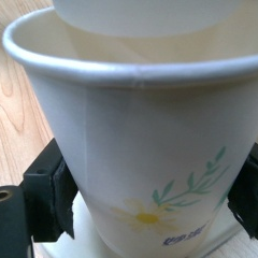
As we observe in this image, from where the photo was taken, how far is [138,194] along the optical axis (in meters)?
0.058

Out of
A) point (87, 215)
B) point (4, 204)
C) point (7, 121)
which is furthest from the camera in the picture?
point (7, 121)

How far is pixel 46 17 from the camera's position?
0.225ft

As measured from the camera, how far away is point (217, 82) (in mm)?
37

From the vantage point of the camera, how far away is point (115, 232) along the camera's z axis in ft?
0.248

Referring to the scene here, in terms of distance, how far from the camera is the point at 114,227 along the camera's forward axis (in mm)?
73

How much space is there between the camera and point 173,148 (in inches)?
1.85

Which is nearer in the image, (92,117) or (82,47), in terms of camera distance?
(92,117)

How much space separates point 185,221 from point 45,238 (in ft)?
0.141

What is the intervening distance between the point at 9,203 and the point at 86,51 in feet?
0.184

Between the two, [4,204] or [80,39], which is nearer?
[4,204]

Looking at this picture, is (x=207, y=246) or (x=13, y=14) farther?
(x=13, y=14)

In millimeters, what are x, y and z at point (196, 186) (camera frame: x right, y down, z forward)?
(16, 14, 57)

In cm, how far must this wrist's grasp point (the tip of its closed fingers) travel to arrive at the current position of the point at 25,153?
9.0

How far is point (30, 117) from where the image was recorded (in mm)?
179

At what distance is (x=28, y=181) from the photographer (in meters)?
0.068

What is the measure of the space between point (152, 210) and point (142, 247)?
0.076ft

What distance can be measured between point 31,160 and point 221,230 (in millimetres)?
117

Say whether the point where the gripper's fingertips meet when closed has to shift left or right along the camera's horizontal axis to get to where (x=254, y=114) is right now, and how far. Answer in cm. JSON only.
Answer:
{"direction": "right", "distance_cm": 1.6}

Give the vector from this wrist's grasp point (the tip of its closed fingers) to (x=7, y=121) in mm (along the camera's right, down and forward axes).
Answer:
(-102, -13, 65)

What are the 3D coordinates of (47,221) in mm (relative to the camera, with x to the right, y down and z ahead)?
(-24, 28, 70)

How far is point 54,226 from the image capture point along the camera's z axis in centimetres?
7.1

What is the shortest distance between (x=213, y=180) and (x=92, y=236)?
0.185 ft

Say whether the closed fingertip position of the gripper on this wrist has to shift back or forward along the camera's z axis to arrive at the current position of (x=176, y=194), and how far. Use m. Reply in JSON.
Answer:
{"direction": "back", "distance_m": 0.055}

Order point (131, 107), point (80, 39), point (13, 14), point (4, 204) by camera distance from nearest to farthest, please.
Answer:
point (131, 107) → point (4, 204) → point (80, 39) → point (13, 14)

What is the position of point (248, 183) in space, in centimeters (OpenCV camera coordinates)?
(3.9, 1.8, 7.6)
